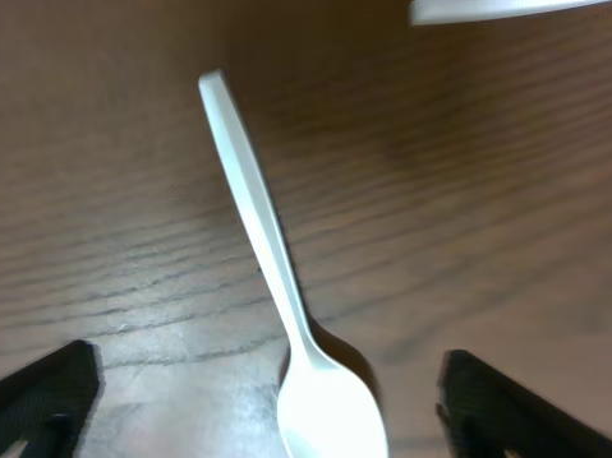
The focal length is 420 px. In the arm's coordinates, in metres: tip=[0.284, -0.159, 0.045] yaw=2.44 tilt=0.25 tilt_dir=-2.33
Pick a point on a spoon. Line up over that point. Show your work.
Spoon: at (328, 417)
Spot straight below the gripper: (265, 291)
Offset right in the image ~ 0.025 m
Offset up in the image ~ -0.051 m
Image right, in the arm's axes = (cos(yaw), sin(yaw)) = (cos(2.44), sin(2.44)) = (-0.764, 0.645)
Image up, in the arm's axes = (-sin(yaw), cos(yaw)) = (-0.645, -0.764)
Move = offset right * image right + offset up * image up = 0.025 * (-0.764, 0.645) + (-0.051) * (-0.645, -0.764) = (0.014, 0.055) m
Goal = tip + move = (0.284, -0.159) + (0.014, 0.055) = (0.298, -0.104) m
Distance to move = sqrt(0.014**2 + 0.055**2) = 0.057 m
Lined up before moving (within 0.02 m)? 0.057 >= 0.02, so no
